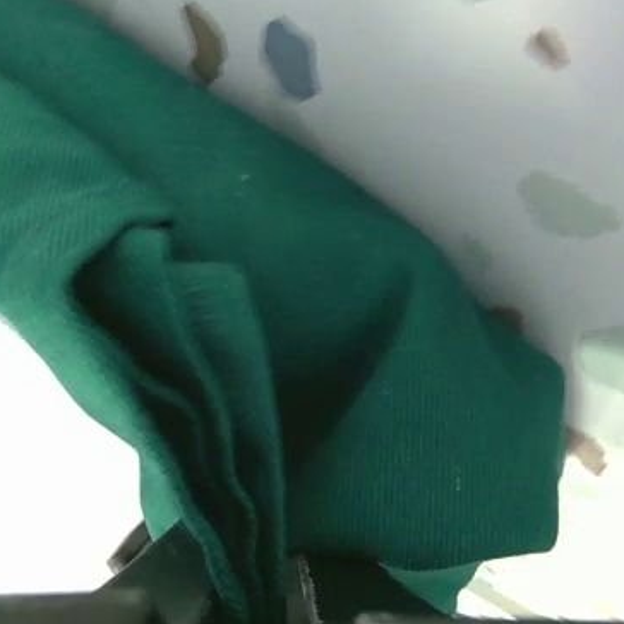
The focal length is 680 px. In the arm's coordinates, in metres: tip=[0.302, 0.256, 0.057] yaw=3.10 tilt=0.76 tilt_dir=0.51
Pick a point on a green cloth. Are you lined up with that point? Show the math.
Green cloth: at (314, 393)
Spot straight below the gripper: (392, 315)
Offset right in the image ~ 0.003 m
Offset up in the image ~ 0.032 m, after correcting for the viewing angle (in raw pixels, the point is below the landing spot)
Image right, in the arm's axes = (cos(yaw), sin(yaw)) = (cos(3.10), sin(3.10)) = (-0.999, 0.042)
Image up, in the arm's axes = (-sin(yaw), cos(yaw)) = (-0.042, -0.999)
Move = offset right * image right + offset up * image up = 0.003 * (-0.999, 0.042) + 0.032 * (-0.042, -0.999) = (-0.004, -0.032) m
Goal = tip + move = (0.302, 0.256) + (-0.004, -0.032) = (0.298, 0.224) m
Length of the move = sqrt((-0.004)**2 + (-0.032)**2) = 0.032 m
Lined up (within 0.02 m)? 0.032 >= 0.02, so no
